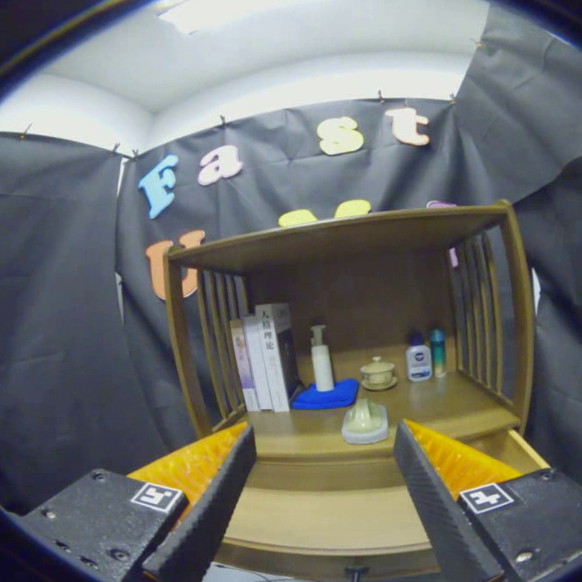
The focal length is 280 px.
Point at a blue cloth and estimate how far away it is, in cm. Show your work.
Pixel: (312, 400)
Edges: (293, 400), (357, 391)
Apparent span = √((357 - 293)² + (400 - 391)²) = 65 px
True span ≈ 14.4 cm
Depth = focal length · true span / apparent span = 280 · 14.4 / 65 = 62.0 cm
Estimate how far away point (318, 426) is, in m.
0.482
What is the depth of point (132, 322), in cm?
105.4
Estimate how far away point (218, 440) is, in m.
0.118
